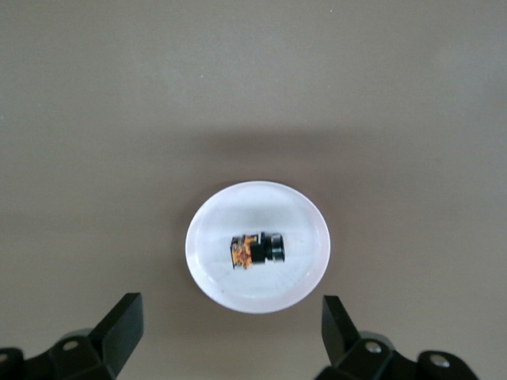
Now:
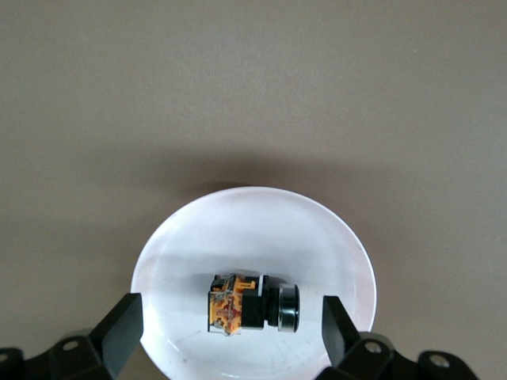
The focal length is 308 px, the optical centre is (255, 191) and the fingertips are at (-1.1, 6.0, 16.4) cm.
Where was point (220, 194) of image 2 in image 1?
[228, 188]
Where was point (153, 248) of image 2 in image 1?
[193, 227]
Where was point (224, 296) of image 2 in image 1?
[239, 247]
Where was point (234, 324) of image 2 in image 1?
[247, 262]
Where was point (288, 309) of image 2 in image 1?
[277, 249]
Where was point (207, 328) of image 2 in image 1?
[233, 267]
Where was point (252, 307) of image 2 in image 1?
[256, 251]
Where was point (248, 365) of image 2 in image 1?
[261, 288]
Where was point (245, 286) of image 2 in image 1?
[251, 240]
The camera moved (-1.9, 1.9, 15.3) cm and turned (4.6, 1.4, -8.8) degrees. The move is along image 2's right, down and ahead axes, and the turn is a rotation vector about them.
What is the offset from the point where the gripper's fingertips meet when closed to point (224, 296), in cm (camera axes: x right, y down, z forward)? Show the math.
In image 1: (239, 247)
Lens distortion: small
Without the rotation = (239, 247) rotated by (-4.6, -1.4, 8.8) degrees = (221, 269)
Parallax in y = 269 - 296 = -27 px
Pixels from centre = 269 - 191 = 78 px
Depth = (focal length * move down - pixels from centre * move ahead) / parallax = (308 * 1.9 - 78 * 15.3) / (-27) = (585.2 - 1193.4) / (-27) = -608.2 / (-27) = 22.5 cm
Right of the camera = (x - centre x) * depth / focal length = (224 - 255) * 22.5 / 308 = -2.3 cm
Down from the camera = (y - centre y) * depth / focal length = (296 - 191) * 22.5 / 308 = 7.7 cm
From the fingertips = (right, down, depth) - fingertips = (-2.3, 7.7, 22.5) - (-1.1, 6.0, 16.4) = (-1.2, 1.7, 6.1) cm
Would the fingertips close on that exact spot? no
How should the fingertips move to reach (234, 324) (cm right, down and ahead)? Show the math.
In image 1: (247, 262)
Lens distortion: small
Without the rotation = (247, 262) rotated by (-4.6, -1.4, 8.8) degrees = (226, 286)
Parallax in y = 286 - 324 = -38 px
Pixels from centre = 286 - 191 = 95 px
Depth = (focal length * move down - pixels from centre * move ahead) / parallax = (308 * 1.9 - 95 * 15.3) / (-38) = (585.2 - 1453.5) / (-38) = -868.3 / (-38) = 22.8 cm
Right of the camera = (x - centre x) * depth / focal length = (234 - 255) * 22.8 / 308 = -1.6 cm
Down from the camera = (y - centre y) * depth / focal length = (324 - 191) * 22.8 / 308 = 9.8 cm
From the fingertips = (right, down, depth) - fingertips = (-1.6, 9.8, 22.8) - (-1.1, 6.0, 16.4) = (-0.5, 3.8, 6.4) cm
Would the fingertips close on that exact spot? no
